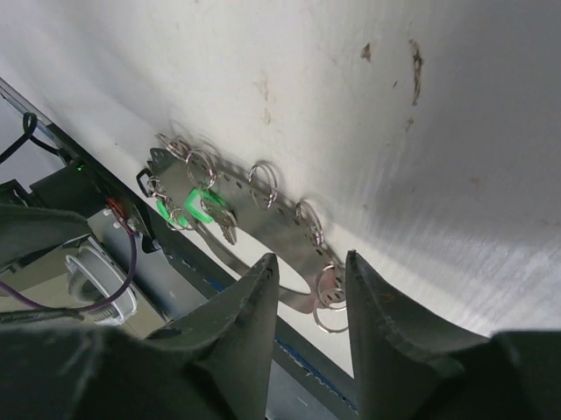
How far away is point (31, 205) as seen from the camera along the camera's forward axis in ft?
1.413

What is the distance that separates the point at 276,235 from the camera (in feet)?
0.690

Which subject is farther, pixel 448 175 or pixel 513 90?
pixel 448 175

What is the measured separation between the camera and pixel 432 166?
11.3 centimetres

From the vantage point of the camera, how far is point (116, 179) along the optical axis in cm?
42.7

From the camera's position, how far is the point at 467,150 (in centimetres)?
10.1

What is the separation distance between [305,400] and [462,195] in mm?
385

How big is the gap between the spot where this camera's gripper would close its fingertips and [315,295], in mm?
86

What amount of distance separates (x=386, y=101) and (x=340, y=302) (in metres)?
0.129

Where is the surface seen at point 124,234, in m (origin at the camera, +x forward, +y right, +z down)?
(0.597, -0.236, 0.038)

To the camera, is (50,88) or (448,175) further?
(50,88)

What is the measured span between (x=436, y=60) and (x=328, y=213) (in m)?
0.087

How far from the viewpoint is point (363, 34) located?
105 millimetres

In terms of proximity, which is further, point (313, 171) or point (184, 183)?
point (184, 183)

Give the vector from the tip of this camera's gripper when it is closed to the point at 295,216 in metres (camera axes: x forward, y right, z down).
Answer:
(0.035, -0.005, -0.016)

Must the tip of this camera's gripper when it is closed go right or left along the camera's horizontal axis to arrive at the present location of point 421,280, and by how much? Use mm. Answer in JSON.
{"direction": "right", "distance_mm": 45}

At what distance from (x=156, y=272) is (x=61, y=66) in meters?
0.354

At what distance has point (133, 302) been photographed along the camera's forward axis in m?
0.806

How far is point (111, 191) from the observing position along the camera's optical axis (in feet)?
1.476

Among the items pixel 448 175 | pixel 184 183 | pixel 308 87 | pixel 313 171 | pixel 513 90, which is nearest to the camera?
pixel 513 90

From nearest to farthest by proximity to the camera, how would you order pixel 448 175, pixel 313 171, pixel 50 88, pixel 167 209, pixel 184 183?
1. pixel 448 175
2. pixel 313 171
3. pixel 184 183
4. pixel 167 209
5. pixel 50 88

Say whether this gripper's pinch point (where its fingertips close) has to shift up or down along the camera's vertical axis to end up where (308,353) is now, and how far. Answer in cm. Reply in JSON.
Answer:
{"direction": "down", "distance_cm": 10.2}

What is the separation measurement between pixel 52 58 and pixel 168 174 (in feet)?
0.519

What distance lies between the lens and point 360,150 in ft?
0.432

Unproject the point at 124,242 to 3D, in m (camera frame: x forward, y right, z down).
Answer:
(0.644, -0.253, 0.054)

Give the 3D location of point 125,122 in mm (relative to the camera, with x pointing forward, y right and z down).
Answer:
(291, -113, -64)

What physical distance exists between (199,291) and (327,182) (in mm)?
344
